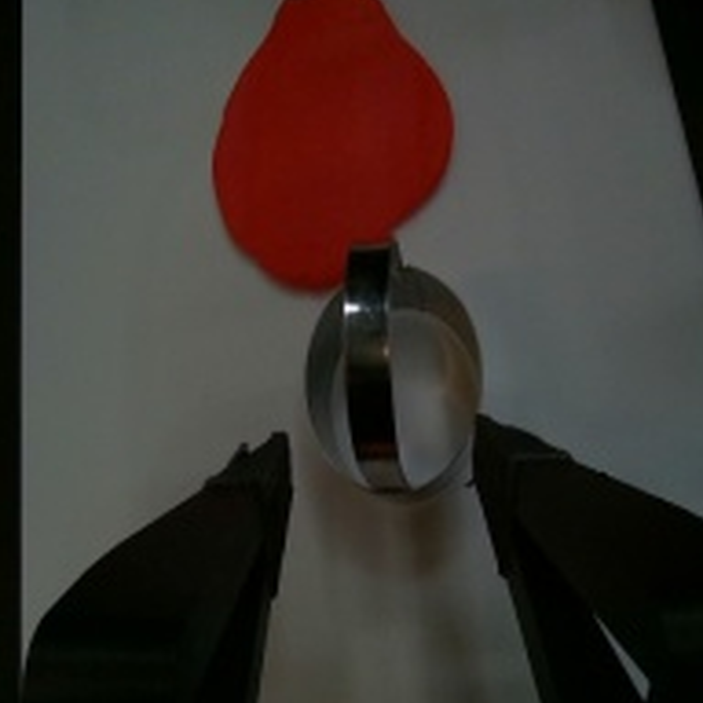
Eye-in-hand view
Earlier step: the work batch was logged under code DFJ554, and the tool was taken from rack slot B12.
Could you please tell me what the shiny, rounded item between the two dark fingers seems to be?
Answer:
A metal ring-shaped cutter or tool
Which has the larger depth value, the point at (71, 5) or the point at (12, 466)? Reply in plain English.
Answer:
Looks like the point at (71, 5).
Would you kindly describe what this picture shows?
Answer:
Two dark gripper fingers are on either side of a shiny metal ring with a band across it, near a flat red shape on a pale surface.
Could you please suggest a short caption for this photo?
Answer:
Gripper above a work surface
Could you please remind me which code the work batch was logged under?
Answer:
The work batch was logged under code DFJ554.
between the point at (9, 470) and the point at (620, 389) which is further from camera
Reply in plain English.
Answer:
The point at (9, 470), I'd say.
